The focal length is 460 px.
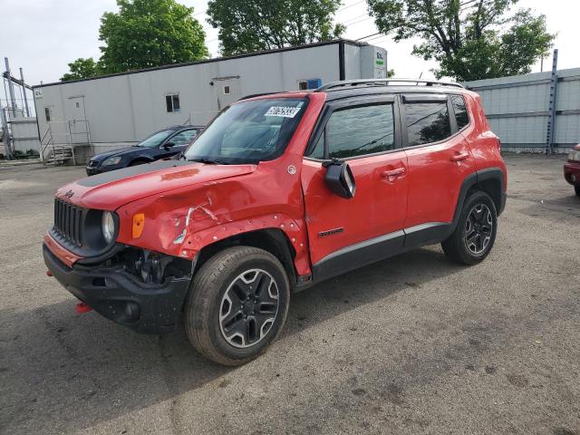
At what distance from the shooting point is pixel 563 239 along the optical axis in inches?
229

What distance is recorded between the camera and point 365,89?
3939 millimetres

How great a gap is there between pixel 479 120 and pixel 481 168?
54 centimetres

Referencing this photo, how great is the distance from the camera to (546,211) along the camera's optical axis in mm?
7422

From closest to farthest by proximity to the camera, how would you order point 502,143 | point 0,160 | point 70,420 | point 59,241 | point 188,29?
point 70,420, point 59,241, point 502,143, point 0,160, point 188,29

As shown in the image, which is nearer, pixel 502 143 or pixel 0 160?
pixel 502 143

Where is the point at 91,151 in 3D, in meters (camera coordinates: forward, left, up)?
(22.53, 9.66, 3.19)

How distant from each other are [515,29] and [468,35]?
296cm

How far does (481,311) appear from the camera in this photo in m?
3.84

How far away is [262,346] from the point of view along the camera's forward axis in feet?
10.5

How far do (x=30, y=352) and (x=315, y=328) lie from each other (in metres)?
2.13

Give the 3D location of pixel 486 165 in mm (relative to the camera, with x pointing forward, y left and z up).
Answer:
(4816, -2038, 541)

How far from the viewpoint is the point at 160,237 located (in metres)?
2.69

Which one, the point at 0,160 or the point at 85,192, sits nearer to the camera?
the point at 85,192

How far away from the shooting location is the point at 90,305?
2.87m

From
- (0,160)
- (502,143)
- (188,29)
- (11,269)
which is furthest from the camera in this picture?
(188,29)

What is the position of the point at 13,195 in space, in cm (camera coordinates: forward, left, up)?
(1208, 721, 58)

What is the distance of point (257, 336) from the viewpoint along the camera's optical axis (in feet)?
10.4

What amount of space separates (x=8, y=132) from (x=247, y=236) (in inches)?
1324

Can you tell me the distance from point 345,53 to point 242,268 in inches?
495

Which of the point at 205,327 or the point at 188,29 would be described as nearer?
the point at 205,327

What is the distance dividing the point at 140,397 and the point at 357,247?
6.28 feet

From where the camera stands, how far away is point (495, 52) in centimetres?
2475
